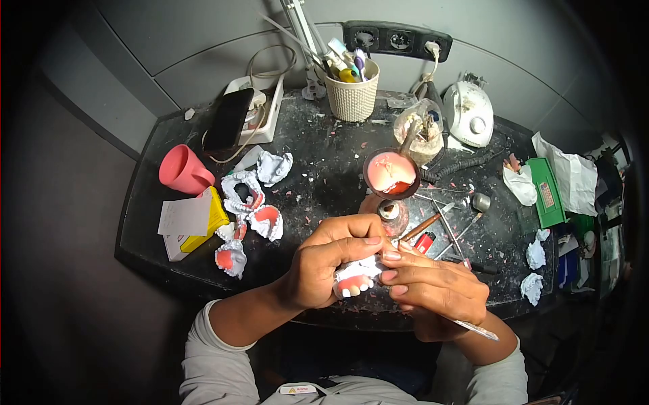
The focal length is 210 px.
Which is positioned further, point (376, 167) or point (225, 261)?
point (225, 261)

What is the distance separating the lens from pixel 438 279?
13.9cm

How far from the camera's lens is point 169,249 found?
1.073ft

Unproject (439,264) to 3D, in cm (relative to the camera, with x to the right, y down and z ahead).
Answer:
(10.5, 4.5, 15.9)

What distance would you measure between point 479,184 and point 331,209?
0.991 feet

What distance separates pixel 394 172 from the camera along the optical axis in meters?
0.244

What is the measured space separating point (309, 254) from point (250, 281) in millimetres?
234

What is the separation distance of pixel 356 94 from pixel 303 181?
0.180 metres

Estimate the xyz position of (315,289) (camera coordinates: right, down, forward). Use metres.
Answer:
(-0.005, 0.064, 0.169)

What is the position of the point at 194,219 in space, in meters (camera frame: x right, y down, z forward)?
(-0.235, 0.011, 0.336)

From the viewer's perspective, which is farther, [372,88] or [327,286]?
[372,88]

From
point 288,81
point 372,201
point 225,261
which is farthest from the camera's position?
point 288,81

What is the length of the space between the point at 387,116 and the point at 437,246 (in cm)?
27.5

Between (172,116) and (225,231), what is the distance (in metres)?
0.485

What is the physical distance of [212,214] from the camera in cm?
33.6

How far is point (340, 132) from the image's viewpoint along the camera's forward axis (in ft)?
1.261

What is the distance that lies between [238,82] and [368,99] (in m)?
0.314

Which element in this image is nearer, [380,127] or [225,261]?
[225,261]

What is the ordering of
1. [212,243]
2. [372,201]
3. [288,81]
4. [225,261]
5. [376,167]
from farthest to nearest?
[288,81], [212,243], [225,261], [372,201], [376,167]

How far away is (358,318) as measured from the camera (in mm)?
295

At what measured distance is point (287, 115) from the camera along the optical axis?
1.352 feet

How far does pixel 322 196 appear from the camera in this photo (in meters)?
0.354

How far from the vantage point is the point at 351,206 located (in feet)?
1.121
